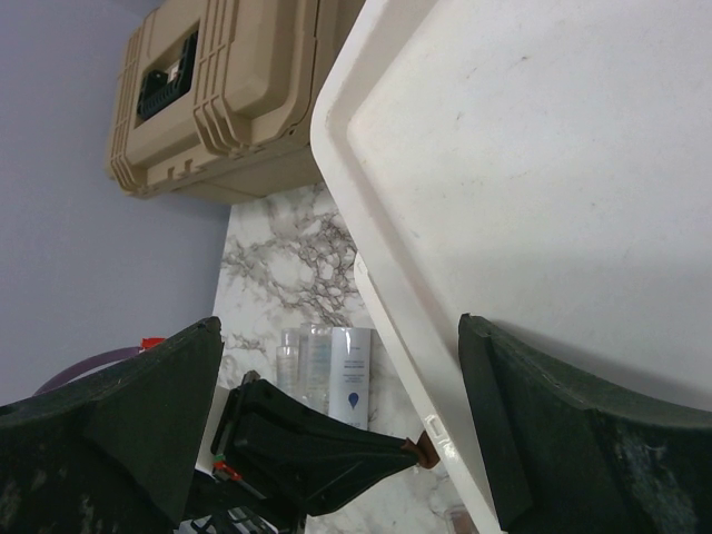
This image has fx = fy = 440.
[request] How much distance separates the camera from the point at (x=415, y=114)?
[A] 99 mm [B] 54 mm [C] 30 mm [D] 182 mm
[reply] D
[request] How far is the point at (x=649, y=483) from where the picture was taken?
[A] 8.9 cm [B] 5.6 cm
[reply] B
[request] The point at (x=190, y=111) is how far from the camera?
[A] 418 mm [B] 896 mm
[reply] A
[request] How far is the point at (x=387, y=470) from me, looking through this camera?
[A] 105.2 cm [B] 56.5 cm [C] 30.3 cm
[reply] C
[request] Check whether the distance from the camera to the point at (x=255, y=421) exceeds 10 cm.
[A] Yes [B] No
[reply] A
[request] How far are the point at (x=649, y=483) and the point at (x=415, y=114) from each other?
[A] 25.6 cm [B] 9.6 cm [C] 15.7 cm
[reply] C
